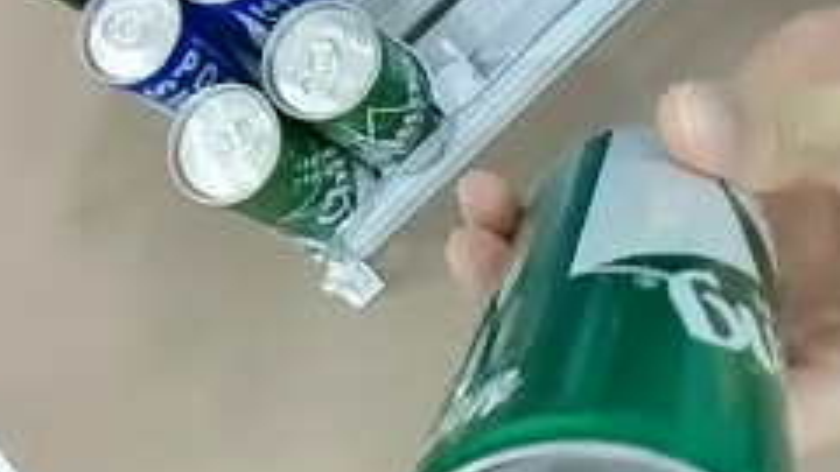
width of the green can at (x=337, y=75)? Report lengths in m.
~0.048m

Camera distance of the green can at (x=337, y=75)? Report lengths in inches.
~20.0in

